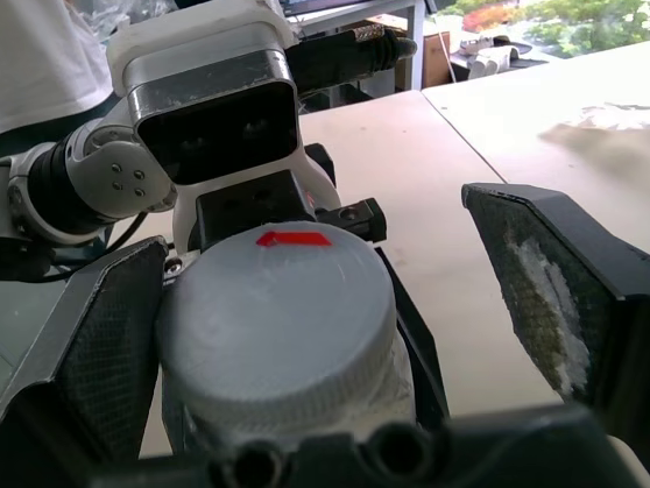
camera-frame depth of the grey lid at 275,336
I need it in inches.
3 inches.
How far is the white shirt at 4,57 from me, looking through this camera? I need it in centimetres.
83 centimetres.
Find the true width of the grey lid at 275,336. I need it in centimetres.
5 centimetres.
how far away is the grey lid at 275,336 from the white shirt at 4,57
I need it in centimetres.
95 centimetres.
